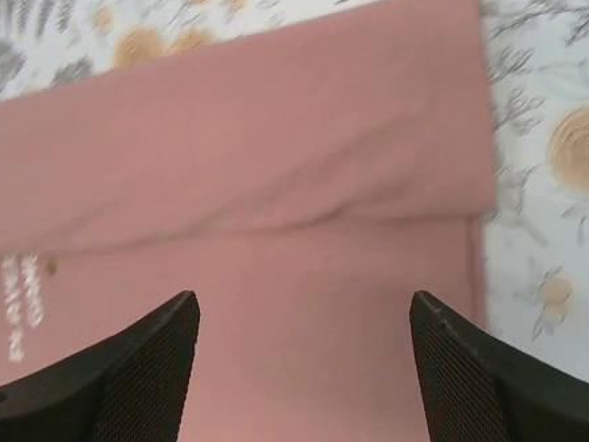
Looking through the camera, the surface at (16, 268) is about 37.4cm away.
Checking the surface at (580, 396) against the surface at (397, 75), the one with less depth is the surface at (580, 396).
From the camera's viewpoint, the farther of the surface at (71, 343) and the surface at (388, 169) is the surface at (71, 343).
